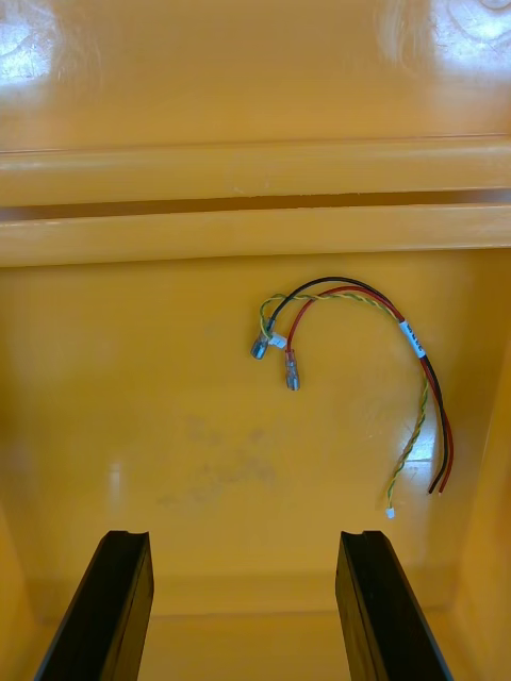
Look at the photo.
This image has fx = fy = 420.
Query: need distance the small white tag located at x=413, y=341 to pixel x=411, y=276
Answer in centimeters.
Result: 3.5
Query: So how far away from us is pixel x=203, y=545 in this picture? Answer in centimeters.
Result: 27.5
Query: How far off is the small white tag located at x=413, y=341 from whoever took this picture? Answer in centimeters.
Result: 22.2
Query: Depth estimate for pixel x=138, y=281, please. Answer in centimeters.
Result: 21.0
